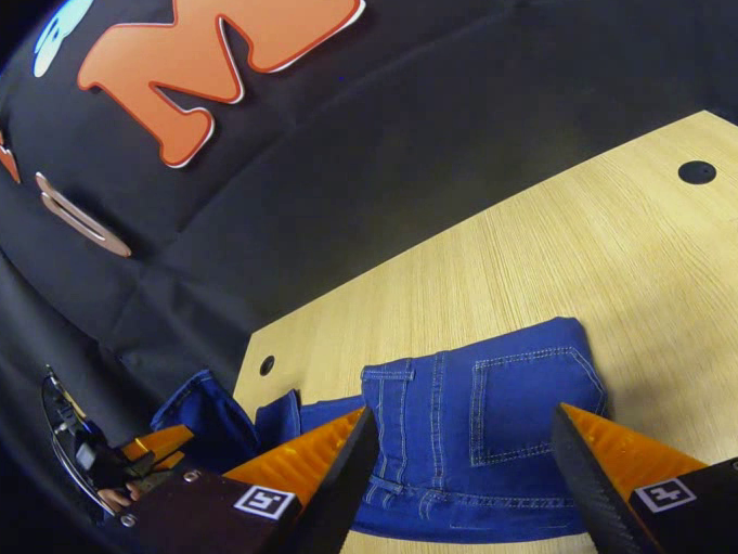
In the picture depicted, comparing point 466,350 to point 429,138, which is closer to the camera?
point 466,350

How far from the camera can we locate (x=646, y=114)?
32.6 cm

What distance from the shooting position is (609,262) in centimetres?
29.9

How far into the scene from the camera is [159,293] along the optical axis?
0.70 m

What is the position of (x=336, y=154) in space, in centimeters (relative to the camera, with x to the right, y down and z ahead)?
(-4.9, -17.9, 42.7)

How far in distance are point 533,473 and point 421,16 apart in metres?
0.48

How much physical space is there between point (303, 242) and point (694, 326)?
0.55 m

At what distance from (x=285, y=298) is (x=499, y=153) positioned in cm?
51.4

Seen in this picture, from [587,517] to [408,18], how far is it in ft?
1.47

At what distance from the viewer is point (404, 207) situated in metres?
0.51

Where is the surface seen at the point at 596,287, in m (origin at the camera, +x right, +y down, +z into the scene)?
(0.228, 0.014, 0.295)

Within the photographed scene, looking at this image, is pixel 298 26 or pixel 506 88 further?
pixel 506 88

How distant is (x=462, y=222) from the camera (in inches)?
21.00

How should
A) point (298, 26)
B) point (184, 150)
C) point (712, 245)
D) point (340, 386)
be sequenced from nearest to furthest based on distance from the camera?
point (712, 245) < point (298, 26) < point (184, 150) < point (340, 386)

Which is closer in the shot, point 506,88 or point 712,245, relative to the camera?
point 712,245

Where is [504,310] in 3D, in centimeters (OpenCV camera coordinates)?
(15.2, 4.5, 36.8)

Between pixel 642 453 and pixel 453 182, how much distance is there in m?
0.46

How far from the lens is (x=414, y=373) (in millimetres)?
310

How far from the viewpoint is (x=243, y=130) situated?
38.7 centimetres

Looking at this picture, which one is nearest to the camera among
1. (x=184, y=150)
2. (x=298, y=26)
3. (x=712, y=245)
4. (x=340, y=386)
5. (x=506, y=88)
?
(x=712, y=245)

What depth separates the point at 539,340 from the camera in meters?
0.26

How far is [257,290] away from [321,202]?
0.938 ft

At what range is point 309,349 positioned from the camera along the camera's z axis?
630 millimetres
